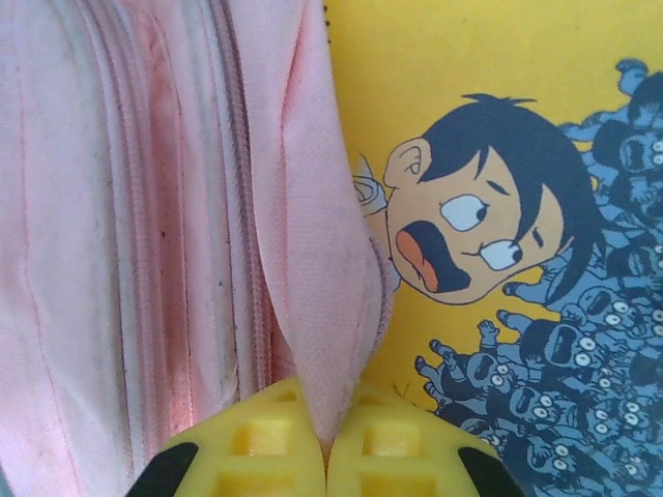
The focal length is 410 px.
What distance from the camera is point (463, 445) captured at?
63mm

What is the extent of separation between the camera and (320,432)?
0.219 ft

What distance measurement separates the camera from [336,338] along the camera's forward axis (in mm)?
76

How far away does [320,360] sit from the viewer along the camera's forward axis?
0.076m

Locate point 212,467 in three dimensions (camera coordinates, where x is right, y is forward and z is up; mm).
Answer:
(-16, 58, -31)

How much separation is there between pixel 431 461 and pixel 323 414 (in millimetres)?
22

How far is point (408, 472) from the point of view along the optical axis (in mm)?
58

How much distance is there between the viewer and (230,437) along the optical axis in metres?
0.066

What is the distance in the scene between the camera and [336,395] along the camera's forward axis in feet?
0.248

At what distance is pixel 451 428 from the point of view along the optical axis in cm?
6.9

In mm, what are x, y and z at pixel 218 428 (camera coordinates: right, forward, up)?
(-18, 68, -30)

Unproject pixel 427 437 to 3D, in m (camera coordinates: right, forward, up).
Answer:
(0.017, 0.066, -0.030)

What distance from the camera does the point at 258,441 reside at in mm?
71
